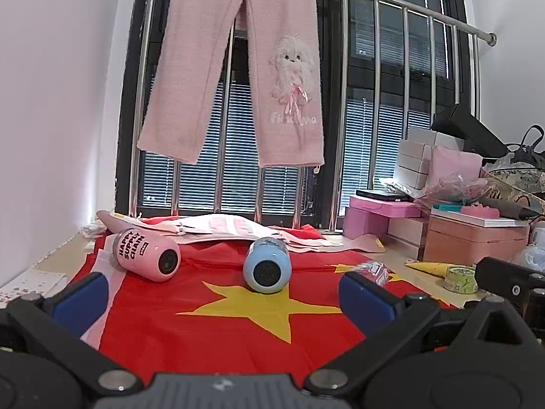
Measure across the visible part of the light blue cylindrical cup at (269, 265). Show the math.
True size ≈ 7.9 cm
Endpoints: (243, 265), (290, 265)
Size in the image = 290 − 243 = 47 px
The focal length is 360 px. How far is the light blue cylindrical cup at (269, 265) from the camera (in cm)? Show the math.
Depth = focal length × true size ÷ size in the image = 360 × 7.9 ÷ 47 = 60.5 cm
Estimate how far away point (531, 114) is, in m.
1.014
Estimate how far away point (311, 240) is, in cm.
104.5
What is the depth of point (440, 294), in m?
0.587
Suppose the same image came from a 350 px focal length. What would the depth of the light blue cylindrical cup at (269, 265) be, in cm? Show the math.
Depth = focal length × true size ÷ size in the image = 350 × 7.9 ÷ 47 = 58.8 cm
